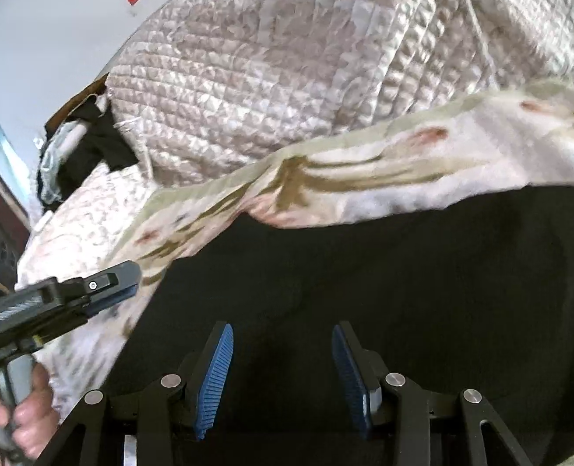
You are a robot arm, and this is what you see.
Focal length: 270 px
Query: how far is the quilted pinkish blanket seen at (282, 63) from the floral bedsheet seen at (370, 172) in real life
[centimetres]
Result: Approximately 29.9 cm.
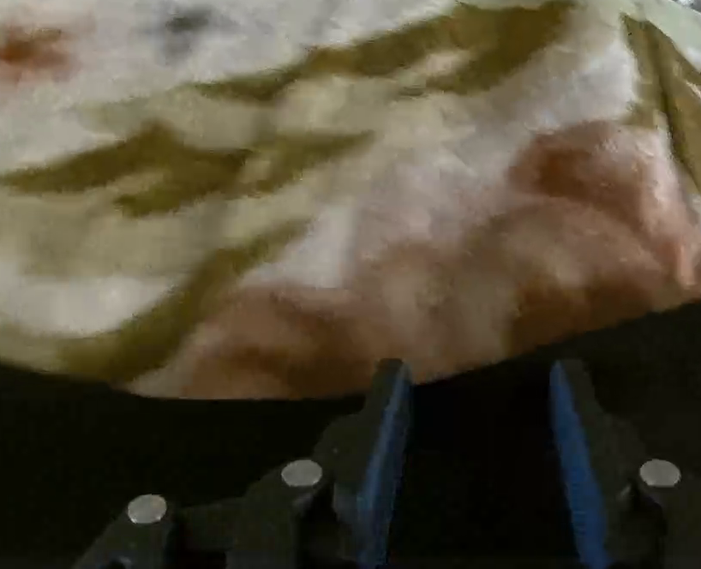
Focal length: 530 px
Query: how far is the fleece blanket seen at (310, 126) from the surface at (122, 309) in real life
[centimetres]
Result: Approximately 8.7 cm.
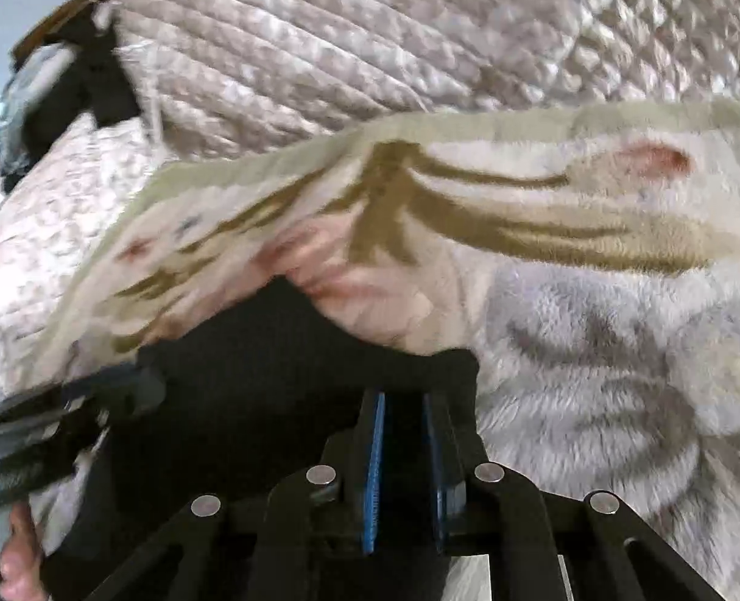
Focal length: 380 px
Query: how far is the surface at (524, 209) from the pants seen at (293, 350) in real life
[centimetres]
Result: Approximately 15.2 cm.
